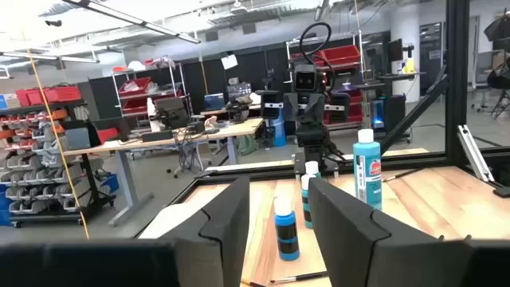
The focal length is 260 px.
Input: Can you tell how far the blue bottle near column 365, row 147 is from the camera?
Output: Roughly 443 millimeters
Input: Exercise: find the lateral displacement from the fingertips to the blue bottle near column 365, row 147.
Output: Right by 175 millimeters
